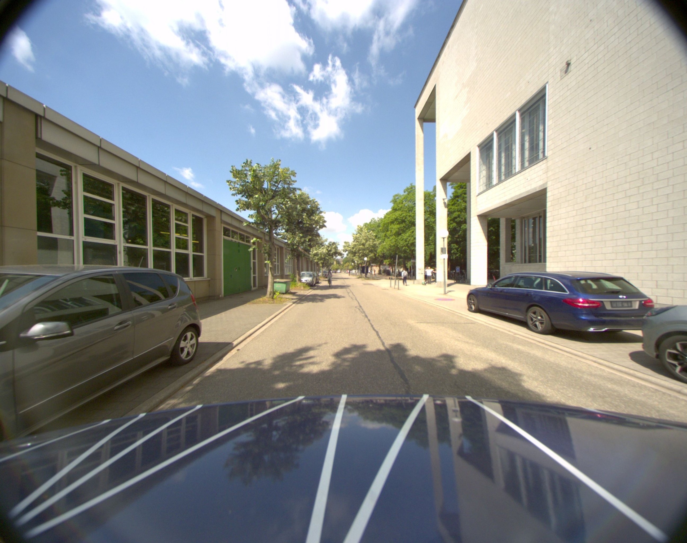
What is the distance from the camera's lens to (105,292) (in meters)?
2.78

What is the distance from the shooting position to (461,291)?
57.0ft

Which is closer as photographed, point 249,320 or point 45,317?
point 45,317

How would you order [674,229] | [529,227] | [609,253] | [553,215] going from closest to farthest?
[674,229] < [609,253] < [553,215] < [529,227]

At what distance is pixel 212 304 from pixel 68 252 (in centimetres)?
579

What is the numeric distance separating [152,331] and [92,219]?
7.71 m

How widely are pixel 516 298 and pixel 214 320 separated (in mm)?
8925

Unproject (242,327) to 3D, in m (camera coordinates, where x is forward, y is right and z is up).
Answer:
(7.01, -2.96, -1.55)

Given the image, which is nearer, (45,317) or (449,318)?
(45,317)

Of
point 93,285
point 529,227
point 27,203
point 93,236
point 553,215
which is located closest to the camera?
point 93,285

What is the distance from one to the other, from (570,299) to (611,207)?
4861 mm

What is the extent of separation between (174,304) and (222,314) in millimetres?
5596

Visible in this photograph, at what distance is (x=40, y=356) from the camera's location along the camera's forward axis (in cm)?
190

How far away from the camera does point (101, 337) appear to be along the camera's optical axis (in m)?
2.56

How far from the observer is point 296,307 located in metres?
11.1

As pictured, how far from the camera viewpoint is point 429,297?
14400 millimetres

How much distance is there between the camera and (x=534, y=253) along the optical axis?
47.3ft

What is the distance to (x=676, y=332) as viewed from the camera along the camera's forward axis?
3156 mm

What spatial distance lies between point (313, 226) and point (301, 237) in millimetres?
1714

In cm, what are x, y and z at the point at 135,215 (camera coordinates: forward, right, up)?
(1005, -871, 243)

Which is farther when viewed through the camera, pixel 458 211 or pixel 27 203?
pixel 458 211

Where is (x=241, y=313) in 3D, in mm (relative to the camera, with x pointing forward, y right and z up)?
(9300, -3978, -1507)

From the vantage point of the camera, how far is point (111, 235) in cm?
881
